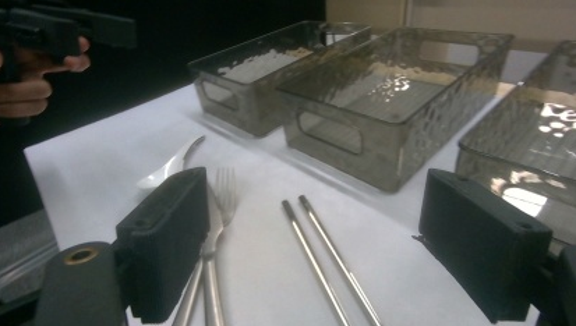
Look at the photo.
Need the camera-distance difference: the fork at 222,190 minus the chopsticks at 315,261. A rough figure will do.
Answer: Roughly 85mm farther from the camera.
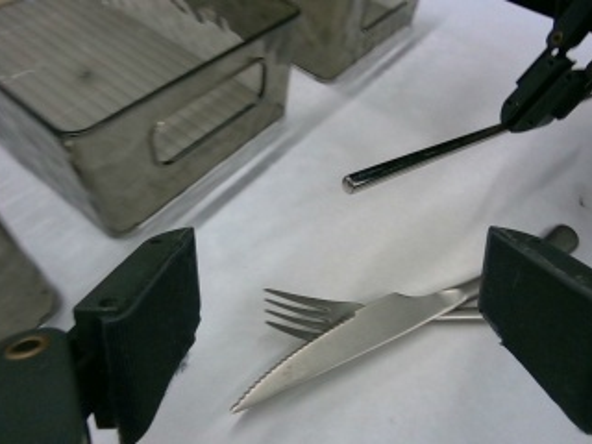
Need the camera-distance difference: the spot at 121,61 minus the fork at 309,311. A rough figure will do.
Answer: Roughly 102mm farther from the camera.
